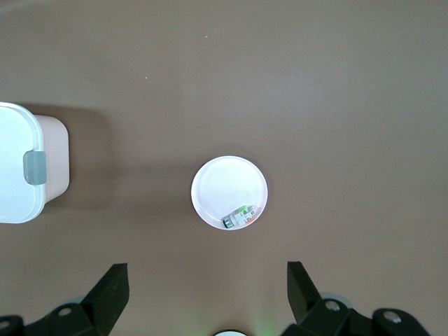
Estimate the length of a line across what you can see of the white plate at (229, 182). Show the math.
Physical size ≈ 18.6 cm
Opposite edges: (191, 193), (267, 193)
Apparent size = 267 - 191 = 76 px
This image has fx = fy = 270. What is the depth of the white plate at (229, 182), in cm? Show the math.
Distance = focal length · physical size / apparent size = 270 · 18.6 / 76 = 66.1 cm
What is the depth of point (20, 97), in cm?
64.6
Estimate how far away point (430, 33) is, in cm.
59.9
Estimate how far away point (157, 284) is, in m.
0.72
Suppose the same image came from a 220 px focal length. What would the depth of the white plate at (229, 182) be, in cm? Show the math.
Distance = focal length · physical size / apparent size = 220 · 18.6 / 76 = 53.8 cm
